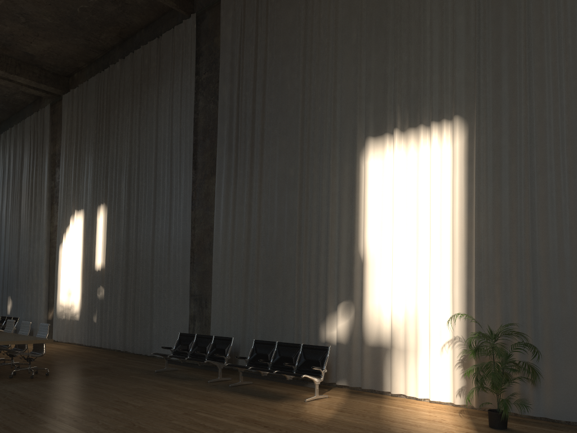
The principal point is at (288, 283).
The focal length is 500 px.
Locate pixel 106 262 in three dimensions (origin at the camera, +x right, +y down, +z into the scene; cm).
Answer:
(-543, -63, 1475)

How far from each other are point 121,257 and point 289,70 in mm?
7331

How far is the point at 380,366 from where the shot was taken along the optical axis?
8.28m

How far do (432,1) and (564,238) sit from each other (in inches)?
172

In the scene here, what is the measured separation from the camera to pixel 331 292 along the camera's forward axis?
29.8 feet

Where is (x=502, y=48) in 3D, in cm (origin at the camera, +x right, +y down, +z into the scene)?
(309, -339, 716)

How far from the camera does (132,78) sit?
14.2 m

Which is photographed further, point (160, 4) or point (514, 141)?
point (160, 4)

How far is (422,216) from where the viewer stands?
7.90 meters

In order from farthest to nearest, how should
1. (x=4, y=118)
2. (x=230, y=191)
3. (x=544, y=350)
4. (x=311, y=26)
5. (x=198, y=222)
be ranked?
1. (x=4, y=118)
2. (x=198, y=222)
3. (x=230, y=191)
4. (x=311, y=26)
5. (x=544, y=350)

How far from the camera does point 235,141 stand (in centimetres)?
1101

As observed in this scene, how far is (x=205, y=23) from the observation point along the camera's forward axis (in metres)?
12.3

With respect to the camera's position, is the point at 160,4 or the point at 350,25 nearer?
the point at 350,25

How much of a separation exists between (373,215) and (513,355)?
319 centimetres

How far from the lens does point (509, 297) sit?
22.8 feet

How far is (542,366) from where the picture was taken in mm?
6666

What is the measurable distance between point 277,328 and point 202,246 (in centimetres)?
329

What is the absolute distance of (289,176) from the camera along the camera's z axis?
9898 millimetres

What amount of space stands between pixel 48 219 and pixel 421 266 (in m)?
15.0

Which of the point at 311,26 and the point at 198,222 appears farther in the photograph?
the point at 198,222

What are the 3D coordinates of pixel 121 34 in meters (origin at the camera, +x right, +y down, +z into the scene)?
(-4.94, -7.36, 14.63)

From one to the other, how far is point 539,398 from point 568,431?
580mm

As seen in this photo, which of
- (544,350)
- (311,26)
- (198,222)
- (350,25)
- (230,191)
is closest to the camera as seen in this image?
(544,350)
